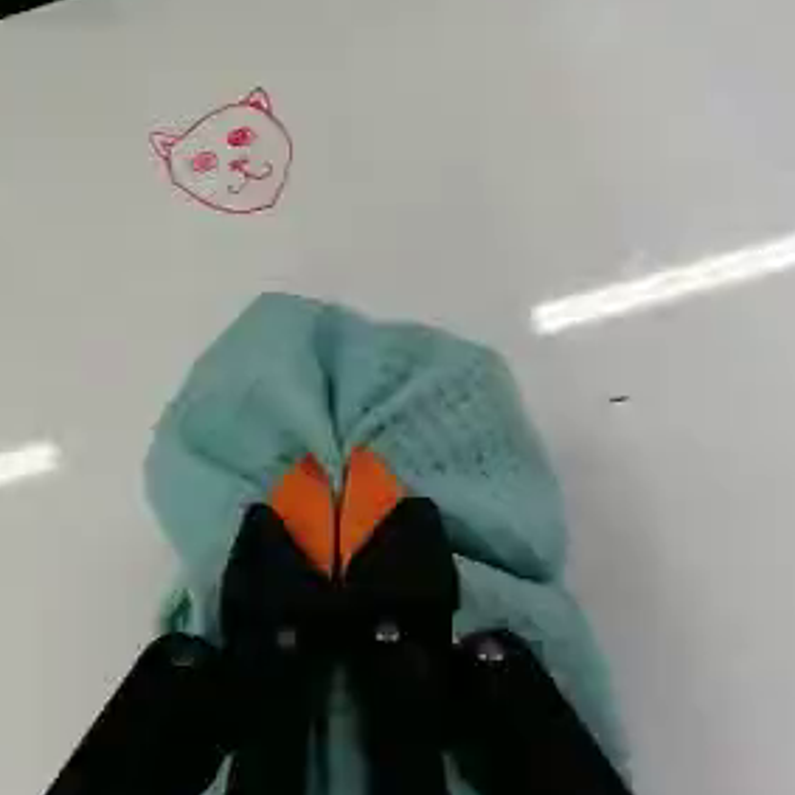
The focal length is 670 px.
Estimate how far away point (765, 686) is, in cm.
25.2
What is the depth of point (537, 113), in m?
0.37
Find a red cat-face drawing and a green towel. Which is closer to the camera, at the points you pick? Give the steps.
Red cat-face drawing: at (228, 158), depth ≈ 39.2 cm
Green towel: at (301, 380), depth ≈ 17.9 cm
Depths: 17.9 < 39.2
Answer: green towel
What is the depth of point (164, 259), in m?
0.37
